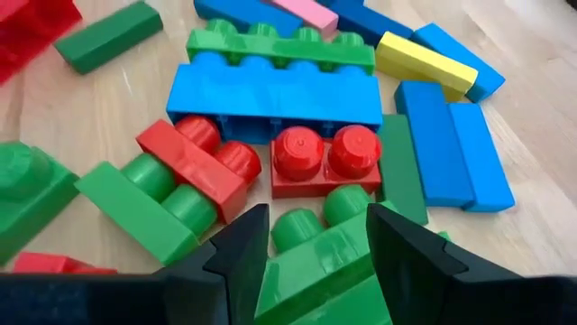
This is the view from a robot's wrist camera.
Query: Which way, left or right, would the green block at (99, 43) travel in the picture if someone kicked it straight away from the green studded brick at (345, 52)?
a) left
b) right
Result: a)
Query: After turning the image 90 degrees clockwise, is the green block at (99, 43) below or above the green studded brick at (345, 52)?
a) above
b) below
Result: a)
